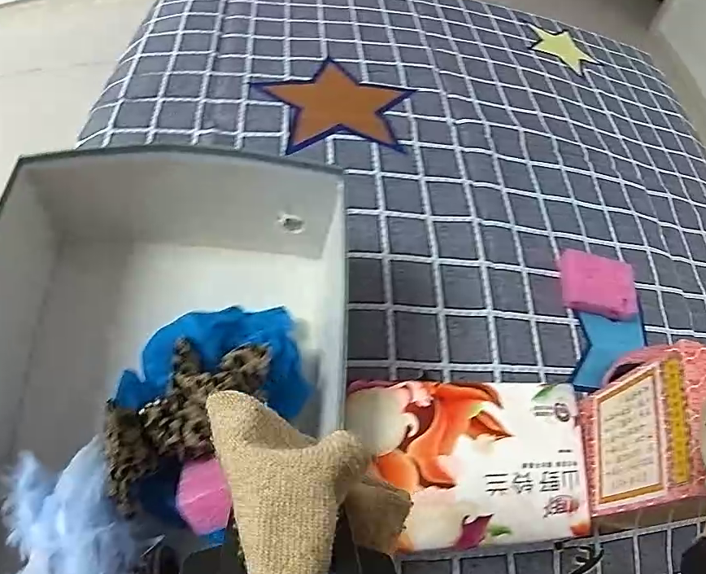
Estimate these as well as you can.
What is the true 3D distance from the spot at column 298, row 364 to the spot at column 696, row 272?
43.7 centimeters.
What's the depth to the spot at column 152, row 202?
30.8 centimeters.
How far off is the spot at column 58, row 63 from whoever took this picture?
127.1 centimeters.
Which is nearer in depth, the spot at column 298, row 364 or the spot at column 343, row 24?
The spot at column 298, row 364.
What's the distance to the spot at column 55, row 174 from the camera position?
26.9 centimeters.
distance from camera to the spot at column 696, row 272?
44.5 centimeters.
From this vantage point, how far off is the spot at column 151, row 224?
32.6 centimeters.
